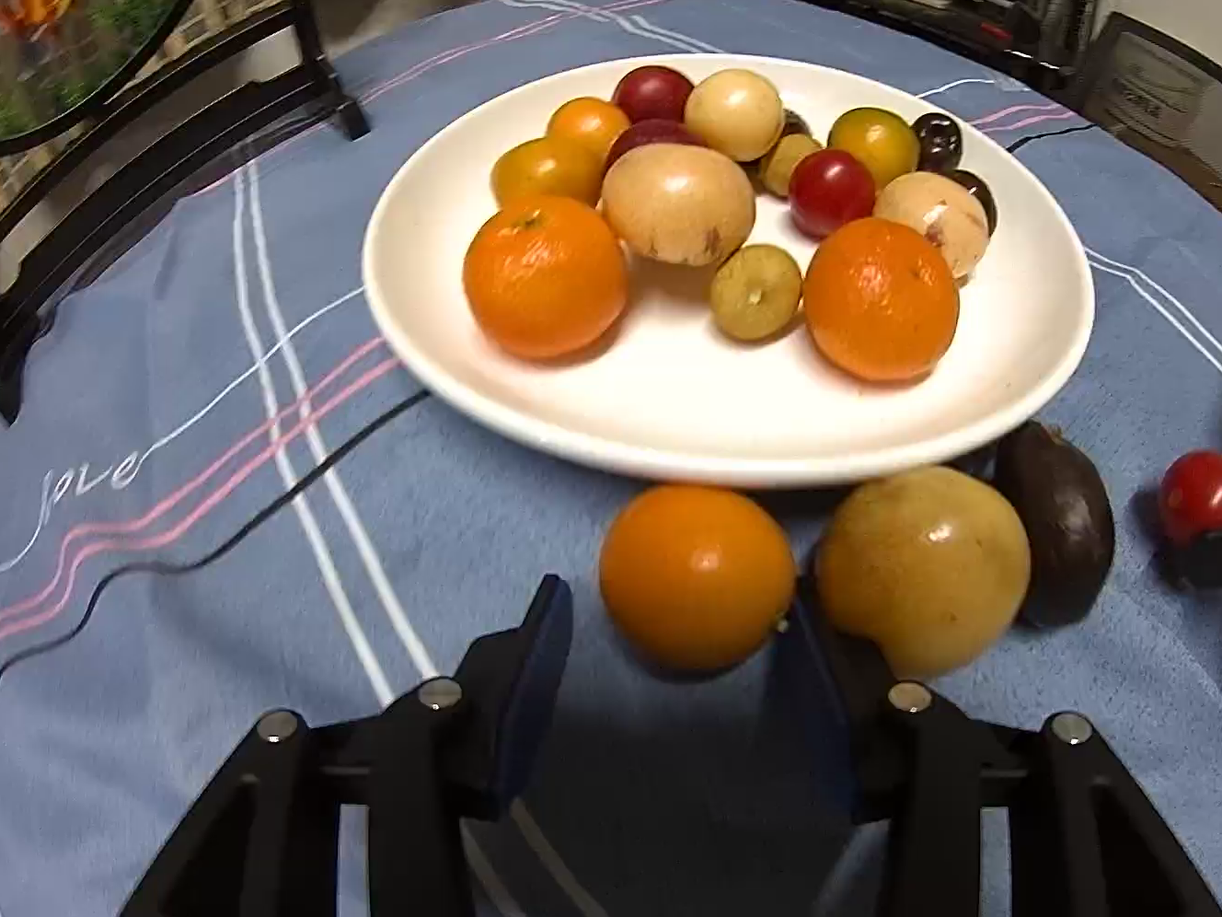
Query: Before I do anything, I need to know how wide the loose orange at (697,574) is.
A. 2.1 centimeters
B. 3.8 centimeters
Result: B
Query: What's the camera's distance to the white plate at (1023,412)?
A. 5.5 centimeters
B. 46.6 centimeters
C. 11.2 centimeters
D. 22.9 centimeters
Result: C
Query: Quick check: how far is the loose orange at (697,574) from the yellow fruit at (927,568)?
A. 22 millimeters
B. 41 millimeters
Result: B
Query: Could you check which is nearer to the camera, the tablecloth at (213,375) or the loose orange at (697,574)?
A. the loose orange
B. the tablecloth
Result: A
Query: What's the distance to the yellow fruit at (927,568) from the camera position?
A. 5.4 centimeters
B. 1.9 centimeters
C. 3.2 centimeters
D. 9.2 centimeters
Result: D
